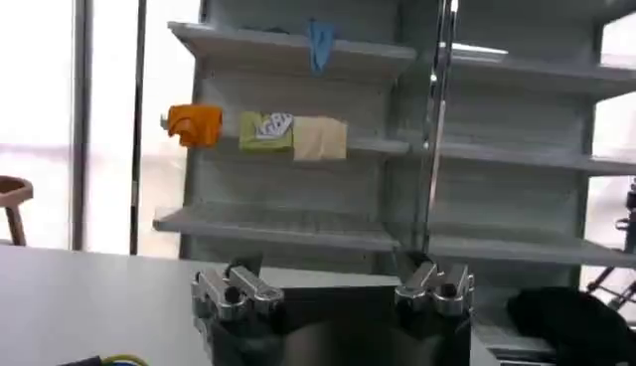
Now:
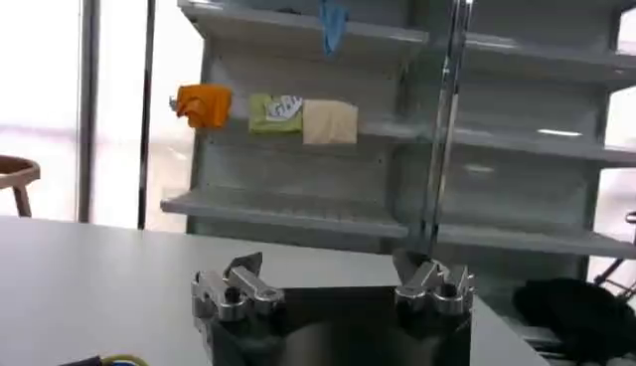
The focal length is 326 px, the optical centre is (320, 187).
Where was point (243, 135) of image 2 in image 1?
[235, 153]
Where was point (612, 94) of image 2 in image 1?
[598, 104]
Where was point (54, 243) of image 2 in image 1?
[42, 273]
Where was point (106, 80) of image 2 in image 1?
[99, 98]
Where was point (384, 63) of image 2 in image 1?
[373, 78]
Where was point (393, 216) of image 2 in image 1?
[385, 229]
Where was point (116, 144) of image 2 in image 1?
[110, 162]
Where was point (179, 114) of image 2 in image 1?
[170, 134]
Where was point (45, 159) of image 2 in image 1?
[38, 178]
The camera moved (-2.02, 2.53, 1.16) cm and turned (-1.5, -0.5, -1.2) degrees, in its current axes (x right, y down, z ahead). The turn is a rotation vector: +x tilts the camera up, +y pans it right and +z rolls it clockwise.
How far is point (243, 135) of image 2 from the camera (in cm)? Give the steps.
Match in image 1: (235, 153)
Lens distortion: small
Without the rotation = (235, 153) rotated by (1.5, 0.5, 1.2) degrees = (239, 143)
Shift in y = 143 - 135 = 8 px, too small to triangulate
Estimated depth ≈ 149.7 cm
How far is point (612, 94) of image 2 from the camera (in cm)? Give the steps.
Match in image 1: (598, 104)
Lens distortion: small
Without the rotation = (598, 104) rotated by (1.5, 0.5, 1.2) degrees = (607, 100)
Shift in y = 100 - 94 = 6 px, too small to triangulate
Estimated depth ≈ 152.0 cm
